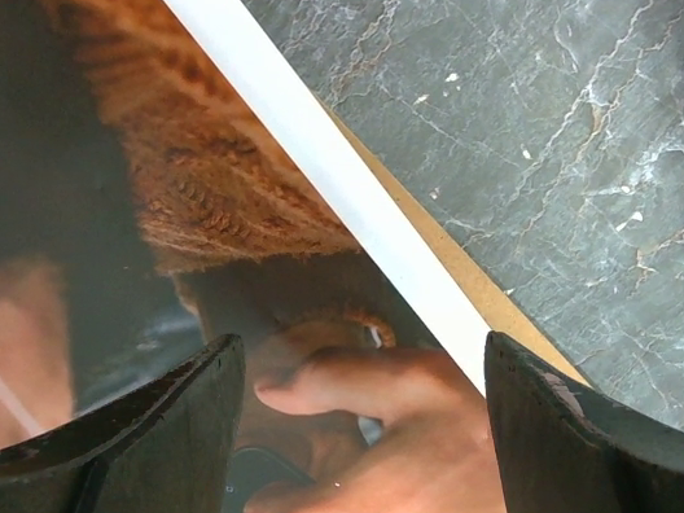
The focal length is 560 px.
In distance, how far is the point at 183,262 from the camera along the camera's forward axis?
0.582ft

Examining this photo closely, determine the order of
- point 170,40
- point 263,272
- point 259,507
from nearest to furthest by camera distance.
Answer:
1. point 170,40
2. point 263,272
3. point 259,507

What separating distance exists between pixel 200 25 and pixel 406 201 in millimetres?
76

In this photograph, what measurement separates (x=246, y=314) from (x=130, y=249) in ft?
0.135

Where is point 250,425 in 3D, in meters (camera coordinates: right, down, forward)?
(-0.032, 0.060, 0.198)

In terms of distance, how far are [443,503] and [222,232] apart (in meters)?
0.131

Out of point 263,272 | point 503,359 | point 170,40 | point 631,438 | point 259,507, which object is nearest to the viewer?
point 631,438

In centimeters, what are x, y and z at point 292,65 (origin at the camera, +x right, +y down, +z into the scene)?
(-1.4, -5.4, 16.3)

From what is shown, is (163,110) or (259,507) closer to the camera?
(163,110)

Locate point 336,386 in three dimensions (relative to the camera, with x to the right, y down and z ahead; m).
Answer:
(-0.002, 0.045, 0.192)

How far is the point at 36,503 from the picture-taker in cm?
5.6

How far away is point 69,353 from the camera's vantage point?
189 mm

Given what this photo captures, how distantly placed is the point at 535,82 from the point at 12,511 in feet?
0.524

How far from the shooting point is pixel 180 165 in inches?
6.58

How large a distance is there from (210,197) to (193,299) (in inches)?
1.36

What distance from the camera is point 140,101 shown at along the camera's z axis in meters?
0.161

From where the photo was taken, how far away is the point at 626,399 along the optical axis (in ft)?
0.650

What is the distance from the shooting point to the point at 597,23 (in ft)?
0.518

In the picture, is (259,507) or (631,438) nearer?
(631,438)

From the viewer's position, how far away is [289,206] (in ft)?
0.560

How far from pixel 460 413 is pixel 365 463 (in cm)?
3.9

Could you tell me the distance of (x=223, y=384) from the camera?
0.127m
